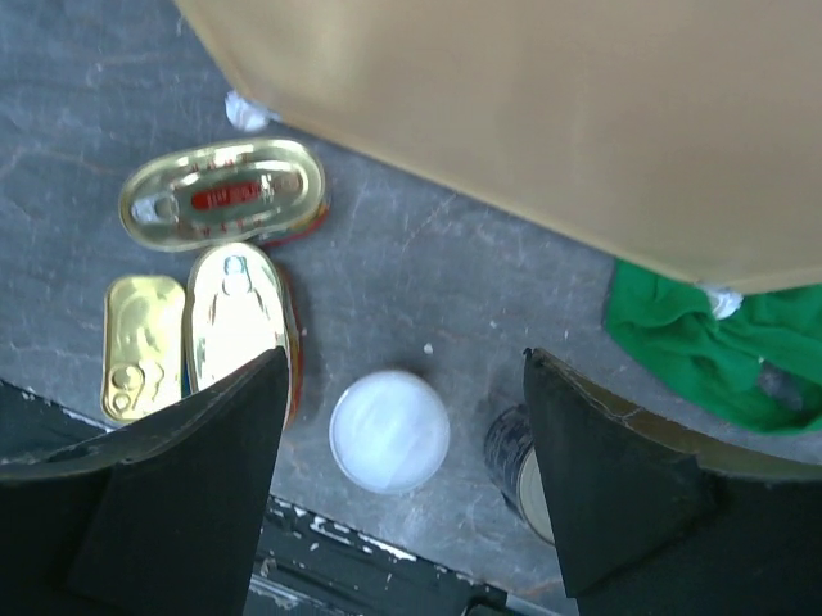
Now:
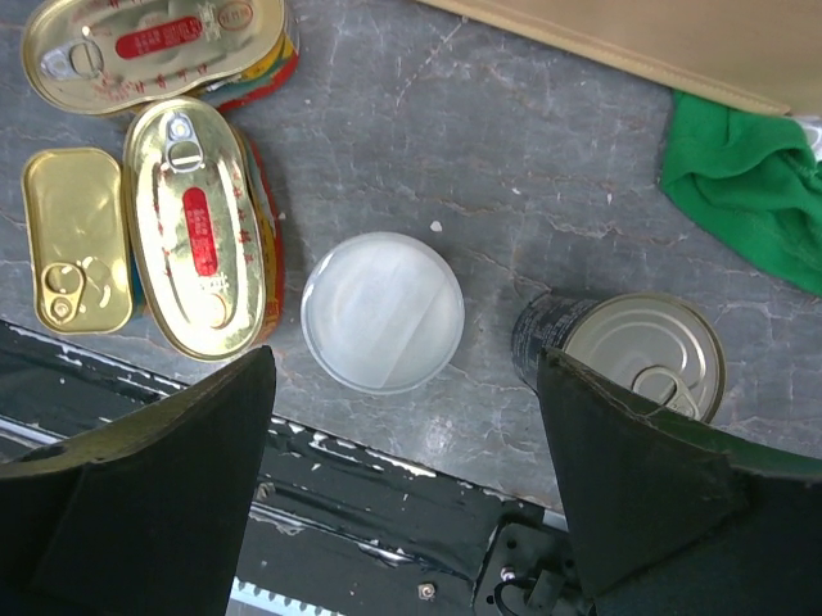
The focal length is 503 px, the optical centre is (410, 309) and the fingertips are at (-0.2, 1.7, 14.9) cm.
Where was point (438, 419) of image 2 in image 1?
[421, 509]
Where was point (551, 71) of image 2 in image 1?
[523, 234]
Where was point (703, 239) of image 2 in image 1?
[638, 371]
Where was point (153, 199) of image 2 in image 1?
[207, 318]
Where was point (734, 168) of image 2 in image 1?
[659, 320]
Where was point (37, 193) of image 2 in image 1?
[116, 307]
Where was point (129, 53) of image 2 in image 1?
[201, 206]
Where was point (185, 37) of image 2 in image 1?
[246, 198]
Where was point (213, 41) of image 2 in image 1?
[268, 202]
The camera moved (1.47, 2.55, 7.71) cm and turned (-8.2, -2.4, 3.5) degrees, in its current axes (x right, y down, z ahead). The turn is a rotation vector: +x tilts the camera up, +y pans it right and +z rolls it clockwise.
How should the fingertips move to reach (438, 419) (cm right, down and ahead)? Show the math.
Match in image 1: (421, 509)
Lens distortion: small
Corrected for the turn = (421, 509) rotated by (8.2, 2.4, -3.5) degrees = (451, 428)
Shift in x = 451 - 438 = 13 px
Pixels from centre = 451 - 410 = 41 px
Depth = (focal length * move right - pixels from centre * move ahead) / shift = (503 * 1.47 - 41 * 7.71) / 13 = (739.41 - 316.11) / 13 = 423.3 / 13 = 32.6 cm
Right of the camera = (x - centre x) * depth / focal length = (438 - 410) * 32.6 / 503 = 1.8 cm
Down from the camera = (y - centre y) * depth / focal length = (419 - 309) * 32.6 / 503 = 7.1 cm
Offset = (right, down, depth) - fingertips = (1.8, 7.1, 32.6) - (-0.2, 1.7, 14.9) = (2.0, 5.4, 17.7) cm
Between the fingers? no
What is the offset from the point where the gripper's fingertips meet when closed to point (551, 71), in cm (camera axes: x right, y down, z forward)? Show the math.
Match in image 1: (523, 234)
Lens distortion: small
Corrected for the turn = (523, 234) rotated by (8.2, 2.4, -3.5) degrees = (542, 149)
Shift in y = 149 - 71 = 78 px
Pixels from centre = 149 - 309 = -160 px
Depth = (focal length * move down - pixels from centre * move ahead) / shift = (503 * 2.55 - (-160) * 7.71) / 78 = (1282.65 - (-1233.6)) / 78 = 2516.25 / 78 = 32.3 cm
Right of the camera ~ 9.1 cm
Down from the camera ~ -15.4 cm
Offset = (right, down, depth) - fingertips = (9.1, -15.4, 32.3) - (-0.2, 1.7, 14.9) = (9.3, -17.1, 17.4) cm
Between the fingers? no
